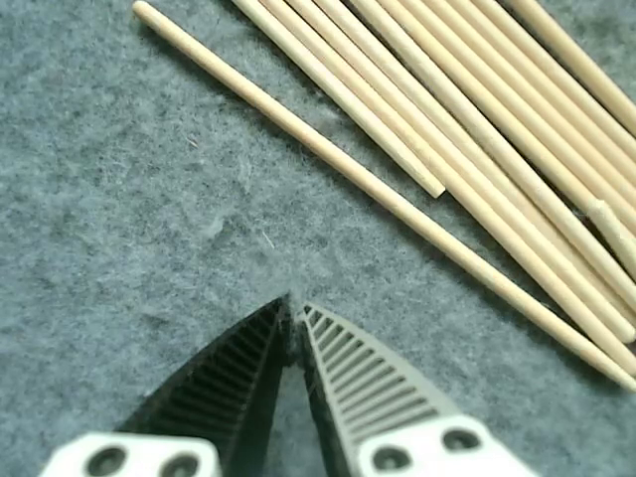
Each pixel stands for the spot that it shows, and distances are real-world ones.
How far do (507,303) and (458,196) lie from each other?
0.114 feet

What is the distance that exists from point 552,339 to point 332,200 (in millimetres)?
77

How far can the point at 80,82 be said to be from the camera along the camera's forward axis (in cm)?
14.3

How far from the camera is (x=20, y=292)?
136 millimetres

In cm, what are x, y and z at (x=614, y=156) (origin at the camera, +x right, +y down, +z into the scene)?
(8.9, -2.5, 13.5)

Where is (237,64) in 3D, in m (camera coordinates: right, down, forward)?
(-0.026, -0.055, 0.143)

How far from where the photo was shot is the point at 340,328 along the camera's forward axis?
0.114 metres

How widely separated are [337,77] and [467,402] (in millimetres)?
105

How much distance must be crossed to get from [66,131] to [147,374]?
79 millimetres

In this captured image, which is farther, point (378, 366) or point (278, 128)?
point (278, 128)

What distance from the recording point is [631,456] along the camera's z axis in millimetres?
128

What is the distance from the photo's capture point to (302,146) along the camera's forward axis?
140 mm

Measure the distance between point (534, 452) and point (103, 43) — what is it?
18.1 cm

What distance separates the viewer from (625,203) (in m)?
0.133

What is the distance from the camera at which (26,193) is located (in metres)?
0.139

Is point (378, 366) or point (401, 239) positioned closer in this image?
point (378, 366)

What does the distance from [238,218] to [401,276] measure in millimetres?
53

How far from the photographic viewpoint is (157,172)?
0.139 meters

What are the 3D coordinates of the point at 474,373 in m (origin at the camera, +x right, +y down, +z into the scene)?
(0.045, 0.039, 0.131)

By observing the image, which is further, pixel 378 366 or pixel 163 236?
pixel 163 236

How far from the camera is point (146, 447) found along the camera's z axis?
0.072m
